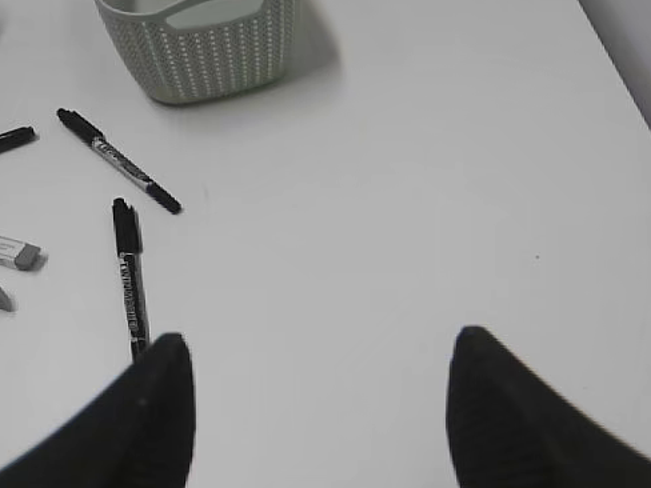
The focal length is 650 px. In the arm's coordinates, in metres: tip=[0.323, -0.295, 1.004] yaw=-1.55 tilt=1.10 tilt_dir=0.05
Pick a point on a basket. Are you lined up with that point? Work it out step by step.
Basket: at (200, 20)
Going straight down, the gripper lands: below the image
Offset right in the image ≈ -0.091 m
Offset up in the image ≈ 0.372 m
Image right, in the arm's axes = (cos(yaw), sin(yaw)) = (cos(-1.55), sin(-1.55)) = (0.021, -1.000)
Image up, in the arm's axes = (-sin(yaw), cos(yaw)) = (1.000, 0.021)
Move = offset right * image right + offset up * image up = -0.091 * (0.021, -1.000) + 0.372 * (1.000, 0.021) = (0.370, 0.099) m
Goal = tip + move = (0.323, -0.295) + (0.370, 0.099) = (0.693, -0.196) m
Length of the move = sqrt(0.370^2 + 0.099^2) = 0.383 m
Lined up (within 0.02 m)? 0.383 >= 0.02, so no
